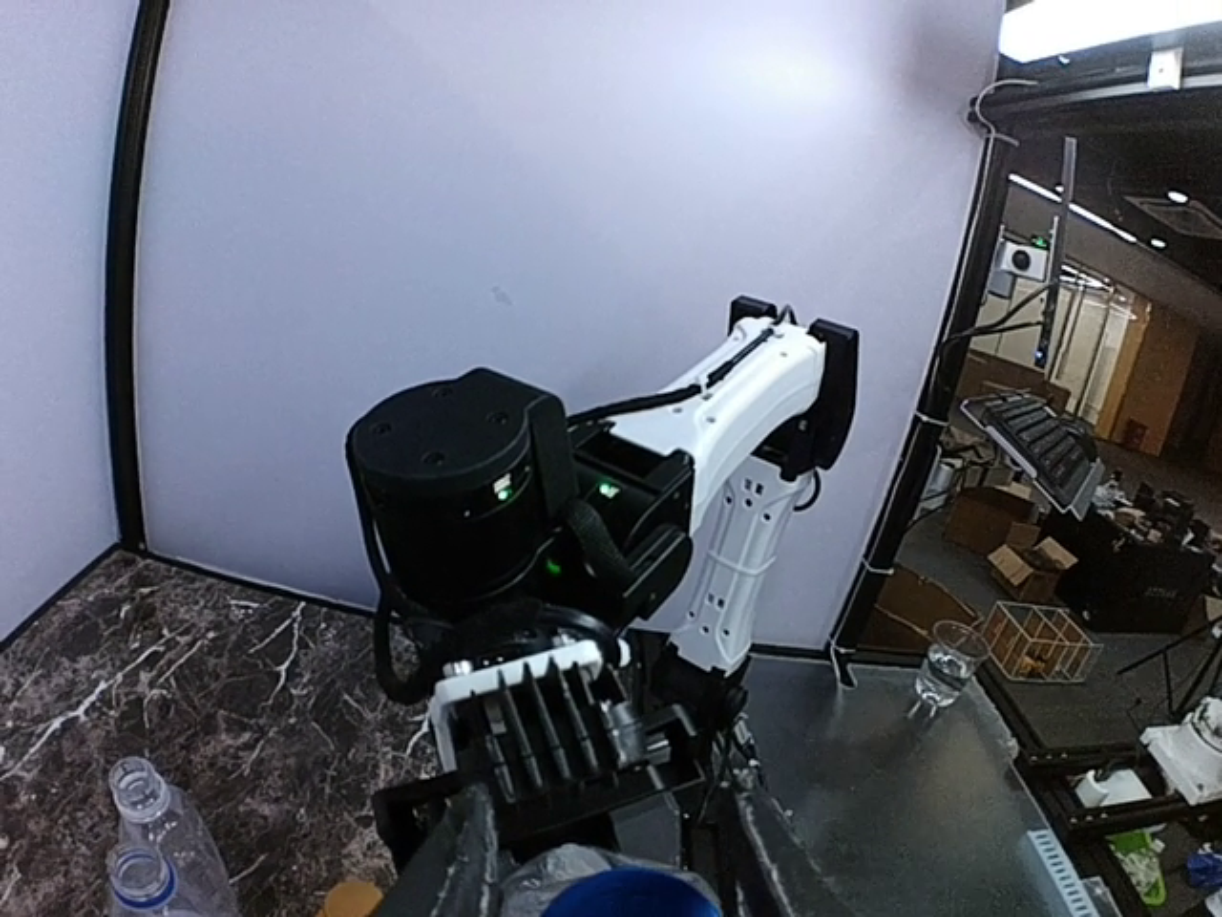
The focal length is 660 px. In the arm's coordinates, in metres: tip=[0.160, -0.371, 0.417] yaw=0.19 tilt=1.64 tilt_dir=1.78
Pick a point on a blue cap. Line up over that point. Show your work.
Blue cap: at (642, 893)
Where the gripper would land: below the picture
Error right in the picture ≈ 0.004 m
Error up in the picture ≈ -0.014 m, after correcting for the viewing angle (in raw pixels, the point is above the landing spot)
Picture right, in the arm's axes = (cos(yaw), sin(yaw)) = (cos(0.19), sin(0.19)) = (0.982, 0.189)
Picture up, in the arm's axes = (-sin(yaw), cos(yaw)) = (-0.189, 0.982)
Move = error right × picture right + error up × picture up = 0.004 × (0.982, 0.189) + (-0.014) × (-0.189, 0.982) = (0.007, -0.013) m
New position = tip + move = (0.160, -0.371) + (0.007, -0.013) = (0.167, -0.384) m
Length of the move = √(0.007² + (-0.013)²) = 0.015 m
Lined up already (within 0.02 m)? 0.015 < 0.02, so yes
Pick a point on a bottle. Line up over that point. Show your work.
Bottle: at (159, 820)
Where the gripper would land: below the picture
Error right in the picture ≈ -0.197 m
Error up in the picture ≈ 0.104 m
Picture right, in the arm's axes = (cos(yaw), sin(yaw)) = (cos(0.19), sin(0.19)) = (0.982, 0.189)
Picture up, in the arm's axes = (-sin(yaw), cos(yaw)) = (-0.189, 0.982)
Move = error right × picture right + error up × picture up = -0.197 × (0.982, 0.189) + 0.104 × (-0.189, 0.982) = (-0.213, 0.065) m
New position = tip + move = (0.160, -0.371) + (-0.213, 0.065) = (-0.053, -0.306) m
Length of the move = √((-0.213)² + 0.065²) = 0.223 m
Lined up already (within 0.02 m)? 0.223 ≥ 0.02, so no
